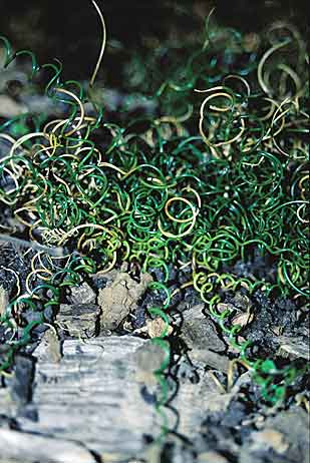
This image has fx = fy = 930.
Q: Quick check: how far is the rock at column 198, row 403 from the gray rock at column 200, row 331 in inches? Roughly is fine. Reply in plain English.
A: The actual distance between the rock at column 198, row 403 and the gray rock at column 200, row 331 is close to 3 in.
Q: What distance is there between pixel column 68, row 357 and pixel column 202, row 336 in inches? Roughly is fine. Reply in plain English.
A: Straight-line distance, pixel column 68, row 357 to pixel column 202, row 336: 4 in.
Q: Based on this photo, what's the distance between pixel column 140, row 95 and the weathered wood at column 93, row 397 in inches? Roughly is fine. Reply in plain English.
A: The estimated distance from the weathered wood at column 93, row 397 to pixel column 140, row 95 is 13 in.
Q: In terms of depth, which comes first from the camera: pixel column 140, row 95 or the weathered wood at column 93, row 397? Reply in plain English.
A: Between the weathered wood at column 93, row 397 and pixel column 140, row 95, the nearer to the camera turns out to be the weathered wood at column 93, row 397.
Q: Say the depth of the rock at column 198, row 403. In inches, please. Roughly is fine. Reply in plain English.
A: The range from the camera to the rock at column 198, row 403 is 22 in.
